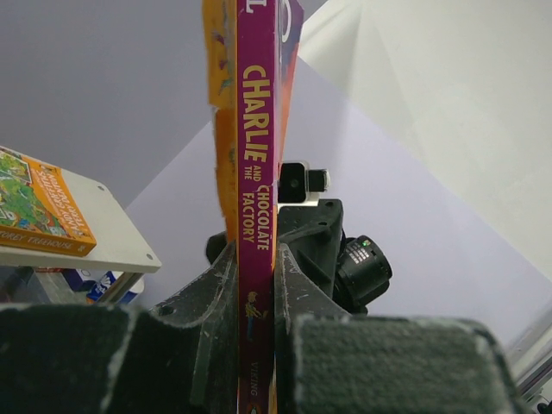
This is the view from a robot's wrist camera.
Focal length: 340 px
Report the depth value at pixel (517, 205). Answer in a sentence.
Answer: Pixel (517, 205) is at a depth of 862 mm.
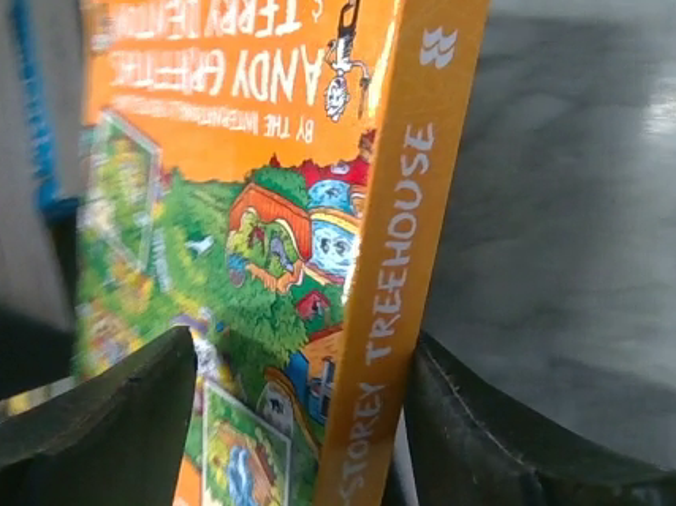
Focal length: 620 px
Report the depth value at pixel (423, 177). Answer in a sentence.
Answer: Pixel (423, 177) is at a depth of 112 mm.
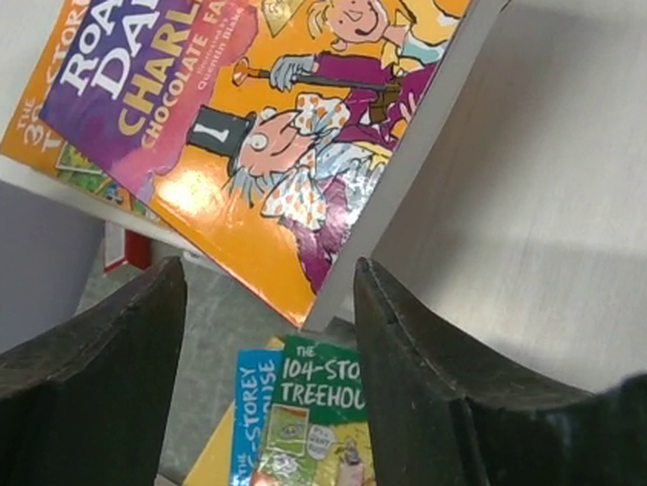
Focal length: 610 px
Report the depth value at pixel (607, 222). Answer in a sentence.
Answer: Pixel (607, 222) is at a depth of 176 mm.
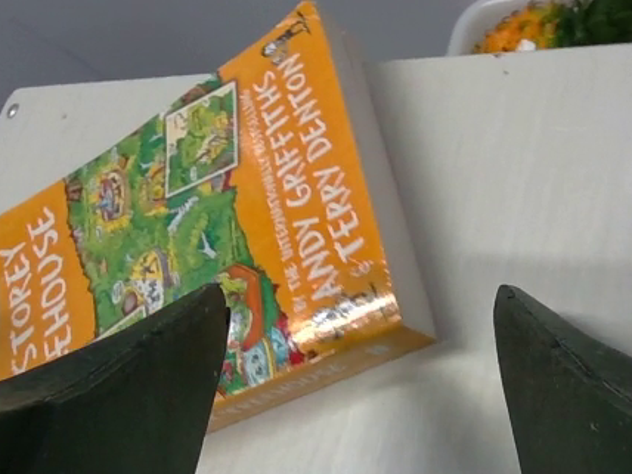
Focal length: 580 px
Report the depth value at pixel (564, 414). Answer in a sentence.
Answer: Pixel (564, 414) is at a depth of 89 mm.
